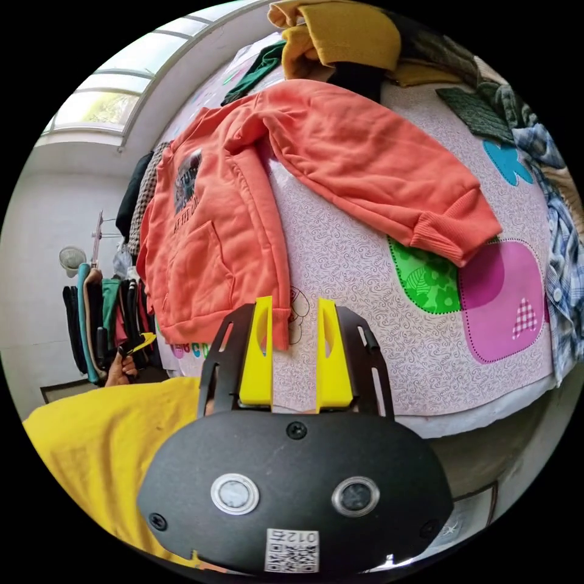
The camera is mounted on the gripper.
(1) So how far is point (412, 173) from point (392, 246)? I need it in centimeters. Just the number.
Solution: 11.3
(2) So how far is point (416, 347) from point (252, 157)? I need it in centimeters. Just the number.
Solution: 44.4
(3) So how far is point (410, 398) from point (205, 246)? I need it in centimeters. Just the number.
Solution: 47.9
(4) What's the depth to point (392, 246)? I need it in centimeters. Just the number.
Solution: 20.0
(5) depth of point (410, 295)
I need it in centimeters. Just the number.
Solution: 18.8
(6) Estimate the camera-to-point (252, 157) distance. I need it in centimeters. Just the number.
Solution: 28.1
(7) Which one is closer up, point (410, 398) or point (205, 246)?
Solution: point (410, 398)
